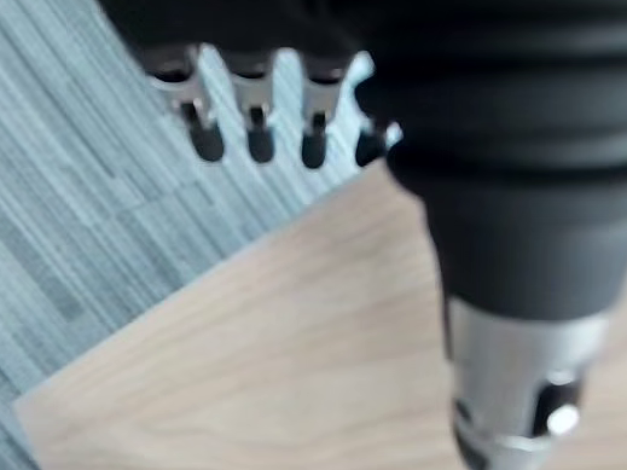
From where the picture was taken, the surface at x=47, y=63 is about 68 cm away.
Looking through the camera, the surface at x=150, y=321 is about 21 cm away.
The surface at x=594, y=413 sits 9 cm from the camera.
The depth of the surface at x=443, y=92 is 4 cm.
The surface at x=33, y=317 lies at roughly 52 cm from the camera.
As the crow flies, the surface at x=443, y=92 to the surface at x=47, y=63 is 87 cm.
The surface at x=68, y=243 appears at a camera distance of 60 cm.
